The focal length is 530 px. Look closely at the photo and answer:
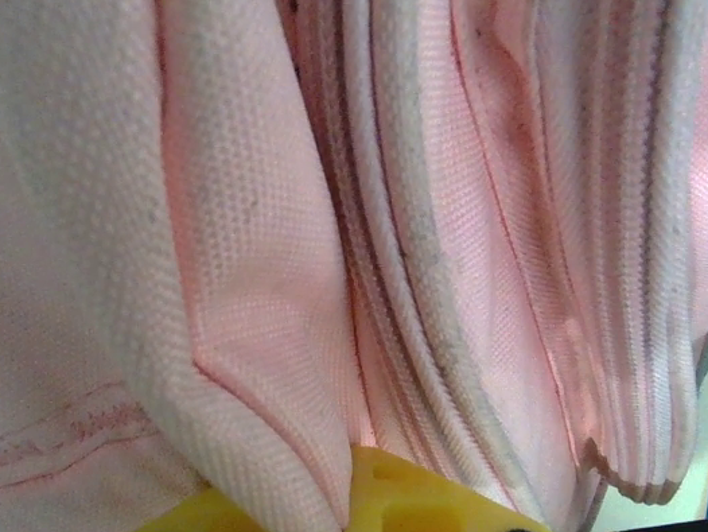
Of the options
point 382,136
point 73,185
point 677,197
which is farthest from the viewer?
point 677,197

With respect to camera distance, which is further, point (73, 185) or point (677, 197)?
point (677, 197)

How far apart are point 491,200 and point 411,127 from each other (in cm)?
2.9

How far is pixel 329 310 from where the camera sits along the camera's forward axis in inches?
3.17

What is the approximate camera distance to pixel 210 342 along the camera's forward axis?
61mm

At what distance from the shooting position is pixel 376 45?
0.235 ft

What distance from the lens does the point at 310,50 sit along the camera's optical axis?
72mm

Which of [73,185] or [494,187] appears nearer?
[73,185]

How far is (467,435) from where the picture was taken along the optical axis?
0.099 meters

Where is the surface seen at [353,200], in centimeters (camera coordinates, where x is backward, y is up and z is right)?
(-8.0, 1.0, 0.0)

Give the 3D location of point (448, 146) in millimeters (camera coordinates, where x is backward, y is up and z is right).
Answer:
(-84, 19, 15)

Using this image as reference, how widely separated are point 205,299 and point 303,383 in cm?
1.9

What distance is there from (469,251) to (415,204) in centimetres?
1.7

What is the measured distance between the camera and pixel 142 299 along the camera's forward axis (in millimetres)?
55

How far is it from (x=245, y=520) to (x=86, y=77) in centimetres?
5.4

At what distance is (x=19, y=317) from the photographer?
0.072 m

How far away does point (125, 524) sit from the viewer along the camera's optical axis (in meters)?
0.081

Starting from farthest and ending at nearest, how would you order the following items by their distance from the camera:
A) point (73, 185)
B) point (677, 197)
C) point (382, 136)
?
1. point (677, 197)
2. point (382, 136)
3. point (73, 185)

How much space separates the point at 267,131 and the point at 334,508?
4.9cm

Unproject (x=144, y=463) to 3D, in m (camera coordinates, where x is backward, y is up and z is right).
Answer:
(-0.075, -0.029, -0.031)

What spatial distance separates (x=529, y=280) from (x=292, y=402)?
65 millimetres

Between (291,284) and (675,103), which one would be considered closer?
(291,284)

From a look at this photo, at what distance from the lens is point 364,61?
0.071 meters
